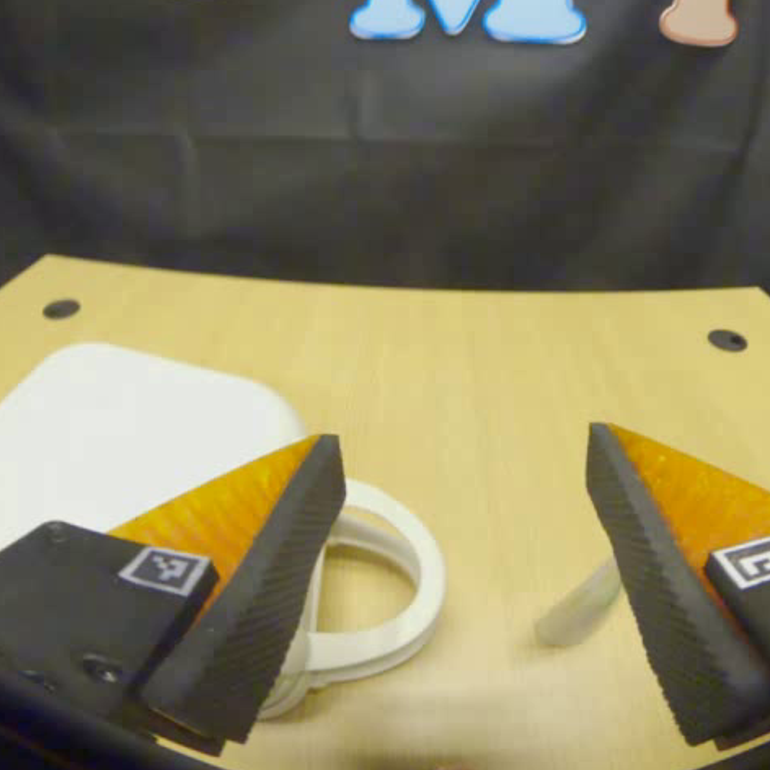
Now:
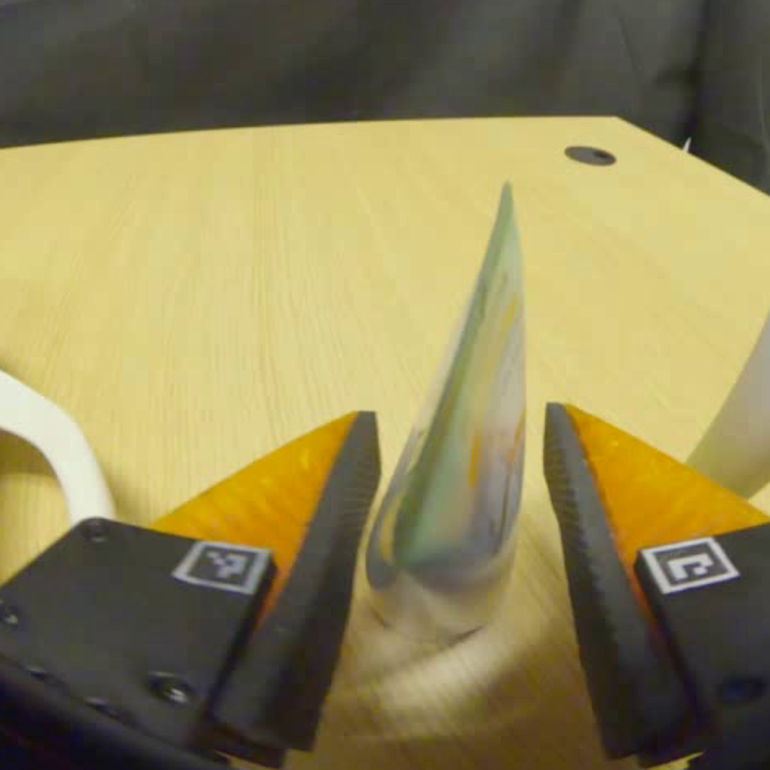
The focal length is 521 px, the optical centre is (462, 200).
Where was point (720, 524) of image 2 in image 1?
on the gripper
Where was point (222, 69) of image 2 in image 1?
[432, 220]
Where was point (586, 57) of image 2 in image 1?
[741, 226]
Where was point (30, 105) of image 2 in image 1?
[254, 224]
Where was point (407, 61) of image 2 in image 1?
[588, 224]
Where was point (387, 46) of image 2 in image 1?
[573, 211]
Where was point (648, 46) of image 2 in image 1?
out of view
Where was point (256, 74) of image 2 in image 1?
[461, 226]
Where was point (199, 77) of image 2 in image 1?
[412, 224]
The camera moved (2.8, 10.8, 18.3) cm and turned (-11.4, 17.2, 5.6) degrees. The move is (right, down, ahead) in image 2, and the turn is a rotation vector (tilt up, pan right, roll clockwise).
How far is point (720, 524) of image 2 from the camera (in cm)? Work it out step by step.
In image 1: it moves with the camera, so can't triangulate
Depth by eye: about 7.6 cm
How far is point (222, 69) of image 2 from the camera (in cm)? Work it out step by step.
In image 1: (432, 220)
Lens distortion: too large to triangulate
Depth by eye: about 75.6 cm
